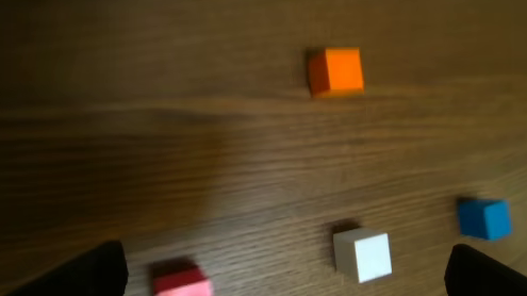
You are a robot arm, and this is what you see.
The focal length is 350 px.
fingertips to the right of the blue cube near <482, 214>?
no
Which direction, right or left, would a robot push the blue cube near <482, 214> to get it to the orange cube near <335, 71>?
left
When the blue cube near <482, 214> is moved to the white cube near <361, 244>, does it go right or left in the photo?
left
